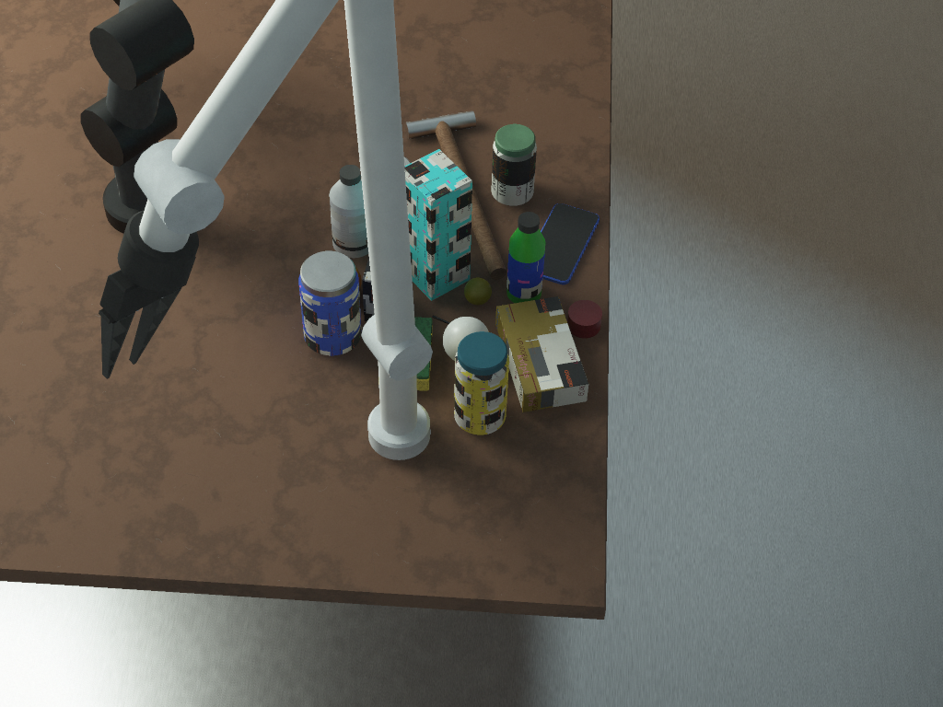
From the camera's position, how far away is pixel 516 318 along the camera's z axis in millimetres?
2277

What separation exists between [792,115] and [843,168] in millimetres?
203

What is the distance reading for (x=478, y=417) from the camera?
7.091 ft

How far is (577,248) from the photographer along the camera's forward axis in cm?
241.0

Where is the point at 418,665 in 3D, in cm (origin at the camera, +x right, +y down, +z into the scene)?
(-9.7, 57.1, 295.9)

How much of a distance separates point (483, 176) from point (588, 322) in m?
0.35

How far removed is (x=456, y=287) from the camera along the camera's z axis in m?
2.37

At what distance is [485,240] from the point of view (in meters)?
2.39

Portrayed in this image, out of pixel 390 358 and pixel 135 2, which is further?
pixel 135 2

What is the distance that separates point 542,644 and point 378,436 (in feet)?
3.21

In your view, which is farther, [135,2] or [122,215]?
[122,215]

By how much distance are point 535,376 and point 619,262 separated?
4.674 ft

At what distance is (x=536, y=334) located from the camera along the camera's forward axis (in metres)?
2.26

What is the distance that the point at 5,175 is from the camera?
2.50m

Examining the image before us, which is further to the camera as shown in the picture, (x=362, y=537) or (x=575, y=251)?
(x=575, y=251)

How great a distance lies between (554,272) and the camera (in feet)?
7.80

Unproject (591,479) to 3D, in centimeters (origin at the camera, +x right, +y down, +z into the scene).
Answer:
(16.0, 16.8, 215.7)
